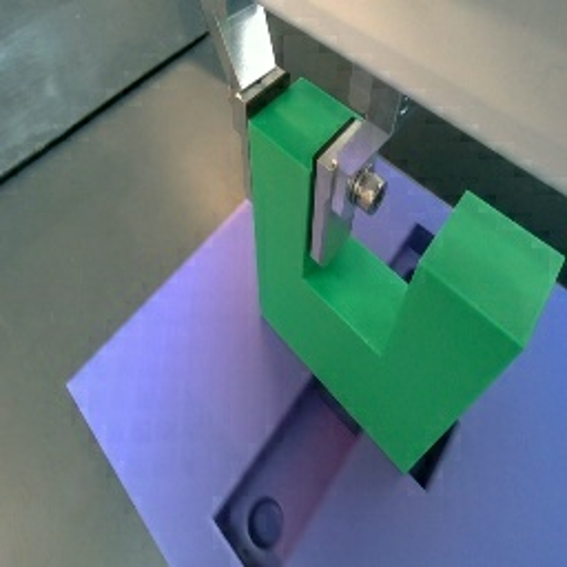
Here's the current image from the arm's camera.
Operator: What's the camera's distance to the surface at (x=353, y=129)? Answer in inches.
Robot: 4.5 inches
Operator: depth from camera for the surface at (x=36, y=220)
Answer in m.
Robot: 0.314 metres
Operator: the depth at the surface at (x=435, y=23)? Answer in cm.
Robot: 6.5 centimetres
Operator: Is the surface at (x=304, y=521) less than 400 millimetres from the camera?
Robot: yep
